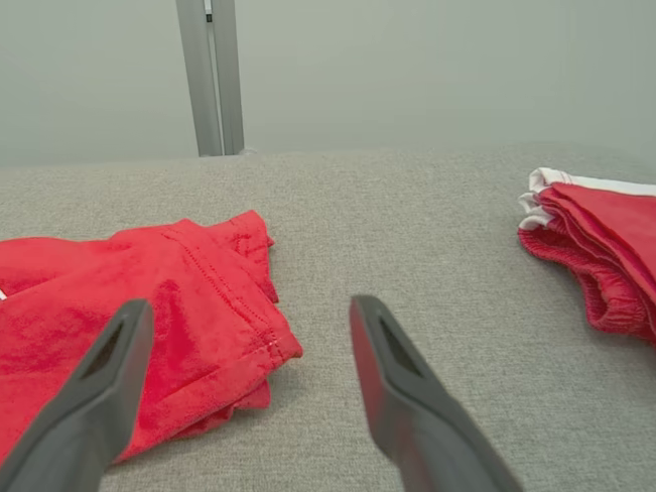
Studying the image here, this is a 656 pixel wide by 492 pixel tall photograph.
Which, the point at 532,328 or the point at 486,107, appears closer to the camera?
the point at 532,328

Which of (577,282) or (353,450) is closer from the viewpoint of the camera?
(353,450)

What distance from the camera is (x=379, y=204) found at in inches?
15.31

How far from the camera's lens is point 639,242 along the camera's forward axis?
283 mm

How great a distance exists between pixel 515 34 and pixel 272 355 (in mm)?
655

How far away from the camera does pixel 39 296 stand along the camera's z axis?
8.50 inches

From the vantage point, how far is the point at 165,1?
63.9 cm

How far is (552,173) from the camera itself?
1.136ft

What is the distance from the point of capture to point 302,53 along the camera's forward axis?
706 mm

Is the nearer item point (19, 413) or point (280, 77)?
point (19, 413)

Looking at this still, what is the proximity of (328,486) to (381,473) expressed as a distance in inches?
0.94

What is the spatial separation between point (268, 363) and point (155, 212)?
0.20m

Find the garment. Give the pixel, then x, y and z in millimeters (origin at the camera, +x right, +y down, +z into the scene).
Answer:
(11, 364), at (-144, 54, 202)

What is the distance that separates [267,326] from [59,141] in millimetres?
663

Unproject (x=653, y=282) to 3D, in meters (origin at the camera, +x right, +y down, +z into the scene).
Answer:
(0.152, 0.018, 0.263)

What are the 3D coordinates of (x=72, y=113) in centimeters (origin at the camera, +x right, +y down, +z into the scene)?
(-38.2, -20.2, 69.9)

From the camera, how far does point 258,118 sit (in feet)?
2.48

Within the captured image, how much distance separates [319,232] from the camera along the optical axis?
350mm
